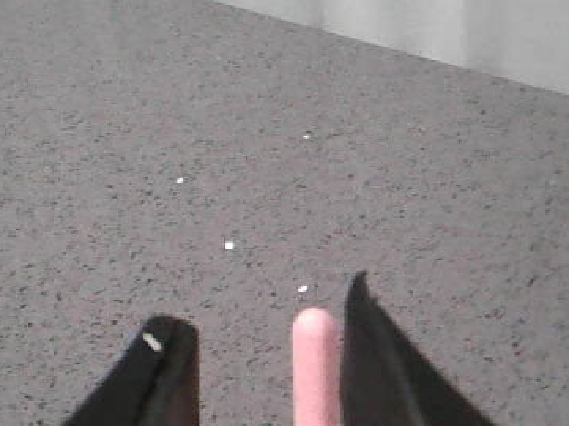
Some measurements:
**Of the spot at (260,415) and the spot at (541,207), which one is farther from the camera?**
The spot at (541,207)

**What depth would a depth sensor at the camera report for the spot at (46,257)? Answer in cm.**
46.8 cm

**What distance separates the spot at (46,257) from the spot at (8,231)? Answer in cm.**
4.0 cm

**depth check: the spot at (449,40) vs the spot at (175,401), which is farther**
The spot at (449,40)

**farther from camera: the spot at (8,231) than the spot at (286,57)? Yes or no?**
No

